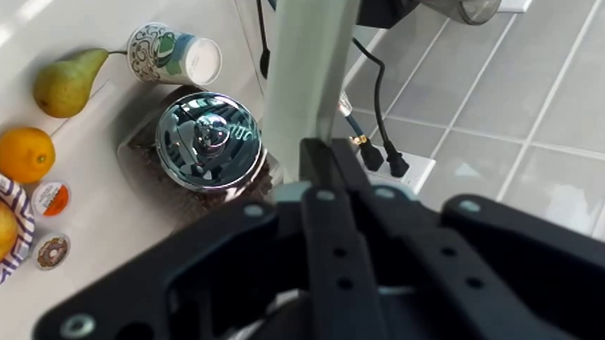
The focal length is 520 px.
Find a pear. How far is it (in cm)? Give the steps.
Location: (64, 89)
Edge pixels: (44, 66), (92, 89)
Apparent size = sqrt((92 - 44)^2 + (89 - 66)^2) = 53 px
Actual size: about 6.2 cm
Distance from the camera = focal length * actual size / apparent size = 520 * 6.2 / 53 = 60.8 cm
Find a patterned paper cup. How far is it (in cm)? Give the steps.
Location: (160, 54)
Edge pixels: (125, 50), (221, 59)
Apparent size = sqrt((221 - 125)^2 + (59 - 50)^2) = 96 px
Actual size: about 13.4 cm
Distance from the camera = focal length * actual size / apparent size = 520 * 13.4 / 96 = 72.6 cm
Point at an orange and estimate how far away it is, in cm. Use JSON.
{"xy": [25, 155], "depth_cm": 59.0}
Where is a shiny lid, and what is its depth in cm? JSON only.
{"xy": [207, 139], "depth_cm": 62.3}
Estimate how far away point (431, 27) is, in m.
0.90
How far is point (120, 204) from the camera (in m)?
0.74
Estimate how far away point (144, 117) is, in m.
0.73
